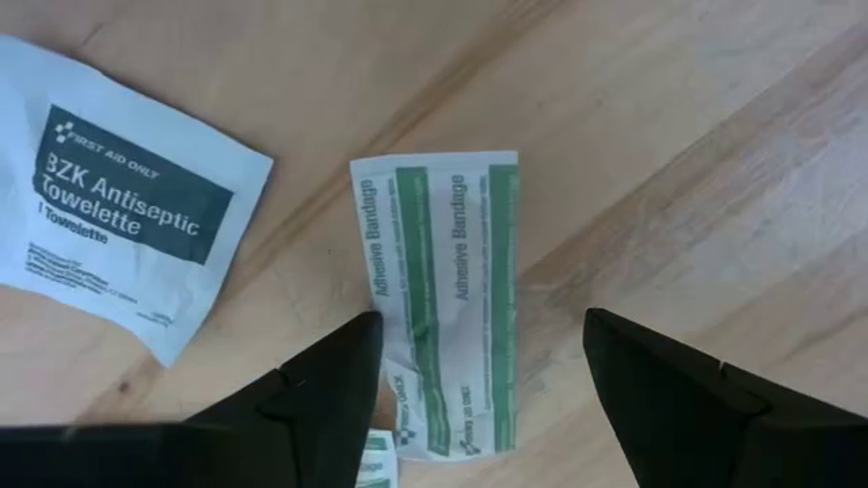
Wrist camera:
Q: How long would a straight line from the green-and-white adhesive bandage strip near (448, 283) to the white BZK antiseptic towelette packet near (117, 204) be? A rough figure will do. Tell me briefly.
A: Estimated: 71 mm.
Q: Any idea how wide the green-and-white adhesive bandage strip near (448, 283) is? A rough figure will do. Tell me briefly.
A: 32 mm, roughly.
